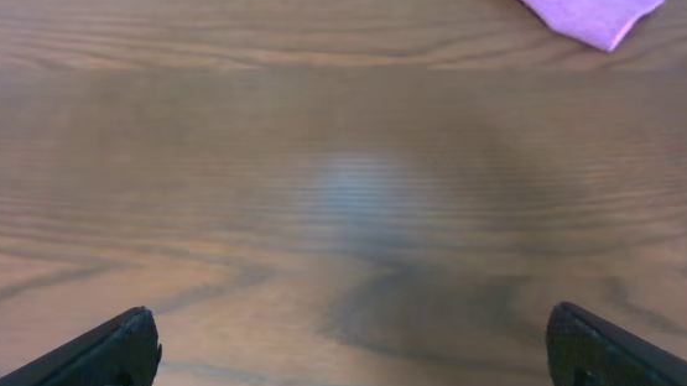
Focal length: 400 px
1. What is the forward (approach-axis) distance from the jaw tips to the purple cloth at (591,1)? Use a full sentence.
Looking down the gripper's axis, the fingertips are behind the purple cloth at (591,1) by 29.6 cm.
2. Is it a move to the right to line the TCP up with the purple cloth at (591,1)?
yes
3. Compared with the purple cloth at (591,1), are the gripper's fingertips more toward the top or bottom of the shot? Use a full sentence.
The gripper's fingertips are nearer the bottom of the shot than the purple cloth at (591,1).
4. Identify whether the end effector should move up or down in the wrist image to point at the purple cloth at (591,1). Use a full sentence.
In the camera picture, the vertical way to aim at the purple cloth at (591,1) is up.
